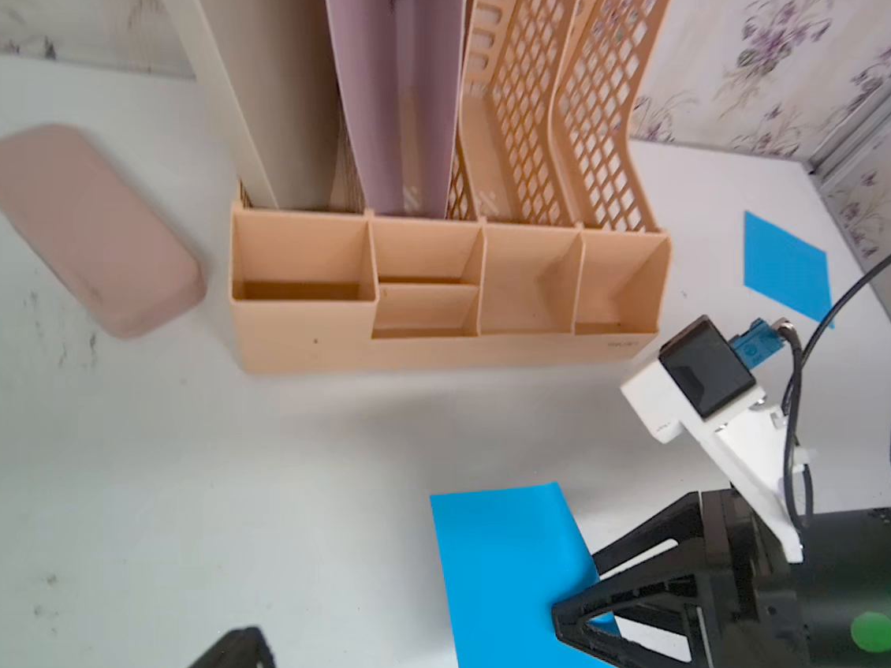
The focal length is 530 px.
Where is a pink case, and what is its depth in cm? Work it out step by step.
Location: (83, 220)
Endpoints: (9, 136), (171, 318)
Apparent span = √((171 - 9)² + (318 - 136)²) = 244 px
Physical span ≈ 16.6 cm
Depth = focal length · physical span / apparent span = 530 · 16.6 / 244 = 36.1 cm
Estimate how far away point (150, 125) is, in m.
0.444
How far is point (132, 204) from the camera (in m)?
0.374
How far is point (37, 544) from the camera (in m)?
0.297
